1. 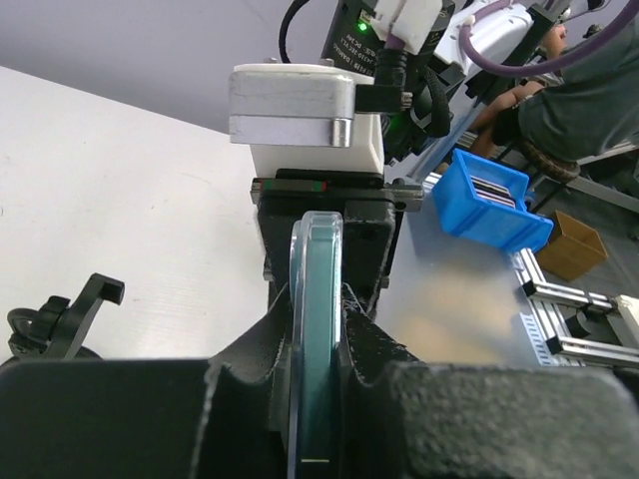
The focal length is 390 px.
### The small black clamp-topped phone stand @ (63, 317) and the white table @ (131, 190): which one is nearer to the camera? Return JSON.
{"result": "small black clamp-topped phone stand"}

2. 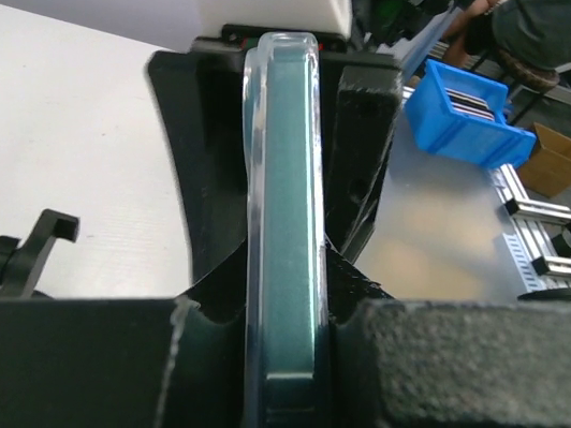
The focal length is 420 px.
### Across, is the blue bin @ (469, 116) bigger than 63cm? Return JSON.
{"result": false}

